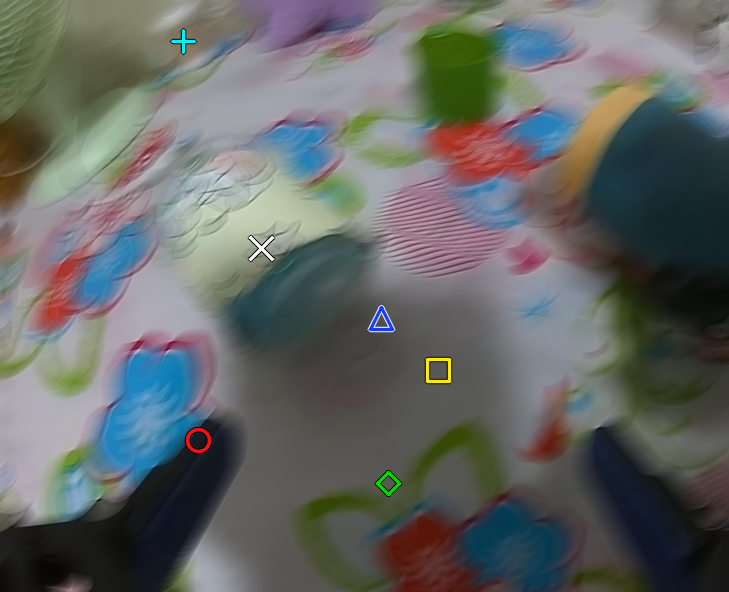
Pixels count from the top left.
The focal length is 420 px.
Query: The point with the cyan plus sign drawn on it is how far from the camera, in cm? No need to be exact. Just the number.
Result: 36
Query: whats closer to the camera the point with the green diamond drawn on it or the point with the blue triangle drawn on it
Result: point with the green diamond drawn on it
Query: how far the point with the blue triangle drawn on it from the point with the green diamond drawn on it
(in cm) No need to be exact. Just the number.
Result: 7
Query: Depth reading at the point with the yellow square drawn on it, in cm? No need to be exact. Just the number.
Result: 16
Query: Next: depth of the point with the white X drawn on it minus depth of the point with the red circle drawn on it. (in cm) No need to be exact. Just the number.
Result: 3
